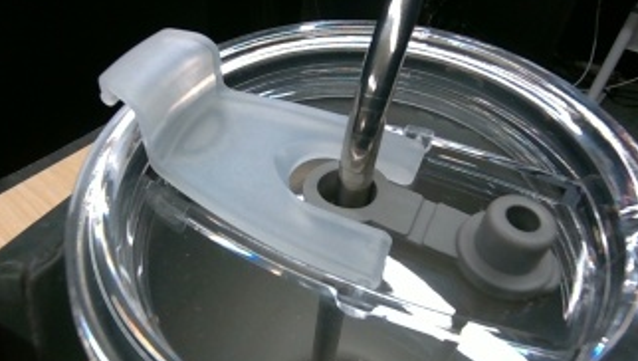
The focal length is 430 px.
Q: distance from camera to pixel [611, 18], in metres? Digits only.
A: 1.51
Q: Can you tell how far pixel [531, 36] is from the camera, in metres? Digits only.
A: 1.49
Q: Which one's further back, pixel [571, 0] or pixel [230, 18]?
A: pixel [230, 18]
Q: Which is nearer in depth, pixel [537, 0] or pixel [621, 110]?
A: pixel [537, 0]
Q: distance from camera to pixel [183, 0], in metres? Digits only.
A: 1.41
